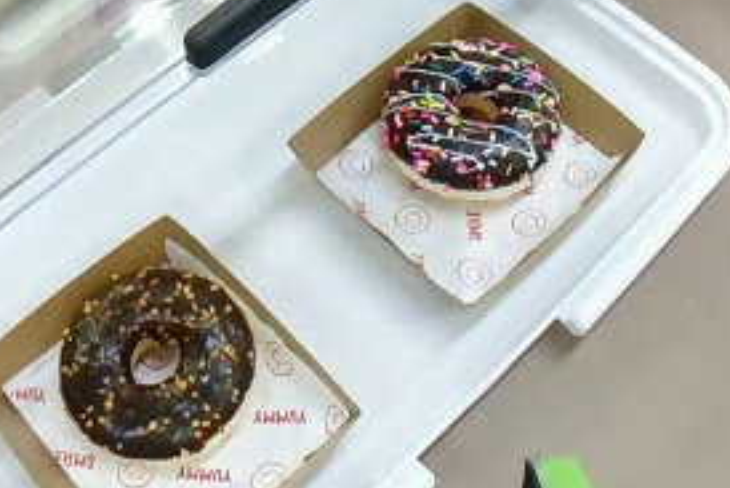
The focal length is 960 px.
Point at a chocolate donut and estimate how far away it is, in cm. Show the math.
Position in the image: (158, 305)
Edges: (158, 268), (158, 460)
Size in the image = 460 - 268 = 192 px
True size: about 9.0 cm
Distance = focal length * true size / size in the image = 960 * 9.0 / 192 = 45.0 cm
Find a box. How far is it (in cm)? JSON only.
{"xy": [33, 337], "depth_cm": 46.2}
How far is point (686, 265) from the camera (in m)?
0.472
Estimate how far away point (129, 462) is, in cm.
44.6
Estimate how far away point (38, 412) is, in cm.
46.0
